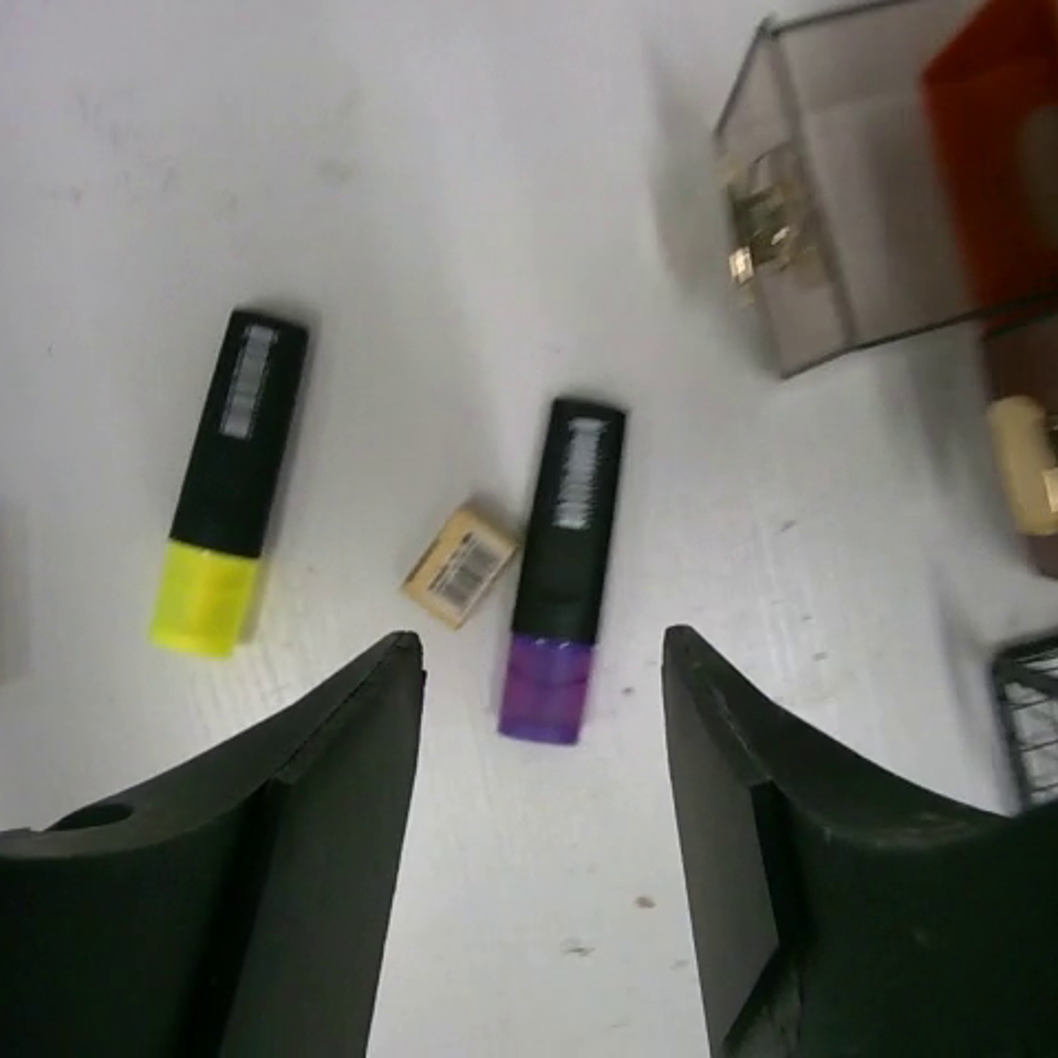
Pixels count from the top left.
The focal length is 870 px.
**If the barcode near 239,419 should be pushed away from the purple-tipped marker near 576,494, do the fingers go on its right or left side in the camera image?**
right

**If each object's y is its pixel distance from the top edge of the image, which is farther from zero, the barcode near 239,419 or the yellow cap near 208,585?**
the yellow cap

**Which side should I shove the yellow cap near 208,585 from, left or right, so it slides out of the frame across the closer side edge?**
right

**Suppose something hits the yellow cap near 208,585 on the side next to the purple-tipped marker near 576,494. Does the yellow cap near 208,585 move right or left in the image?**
left

